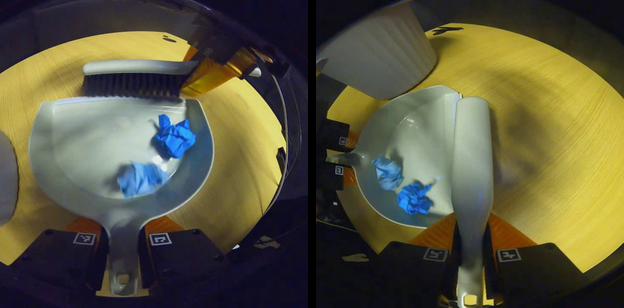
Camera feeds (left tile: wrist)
Tell me how far it is between the small broom at pixel <135, 79> and the grey dustpan at pixel <87, 141>. Measure in inches.
Answer: 3.5 in
Assess if the spot at <161, 238> is at a larger distance from the camera than the spot at <104, 200>. Reply YES or NO.
Answer: NO
How distant is the spot at <104, 200> from the spot at <99, 75>? Measure in inches.
Answer: 5.7 in
Give me the direct distance from the spot at <143, 106> to the spot at <132, 124>. Measure in inches.
Answer: 1.0 in
Depth of the small broom at pixel <135, 79> from the viewer? Measure in inches.
Answer: 4.9 in
From the camera, how far is the grey dustpan at pixel <87, 141>? Measure in inches.
Answer: 4.7 in
